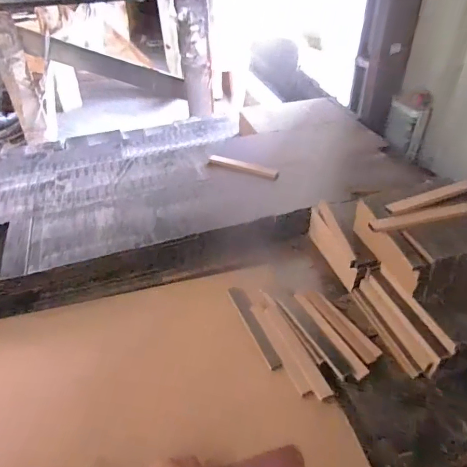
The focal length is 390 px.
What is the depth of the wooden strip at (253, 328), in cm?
64.9
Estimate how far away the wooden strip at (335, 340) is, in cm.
61.4
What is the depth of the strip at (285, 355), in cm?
61.2
